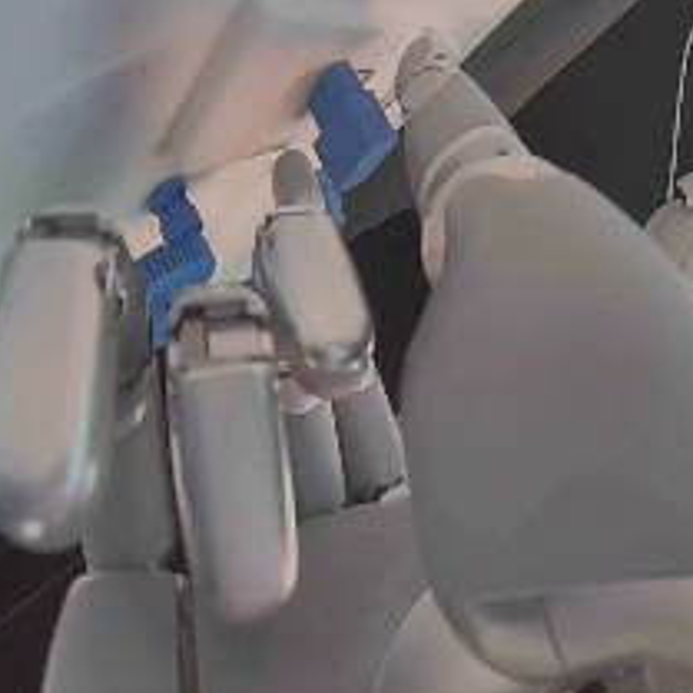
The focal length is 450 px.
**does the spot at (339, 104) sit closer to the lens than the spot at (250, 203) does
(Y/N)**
Y

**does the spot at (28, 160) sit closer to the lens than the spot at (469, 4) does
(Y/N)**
Y

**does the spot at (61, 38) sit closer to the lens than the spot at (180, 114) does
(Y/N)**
Y

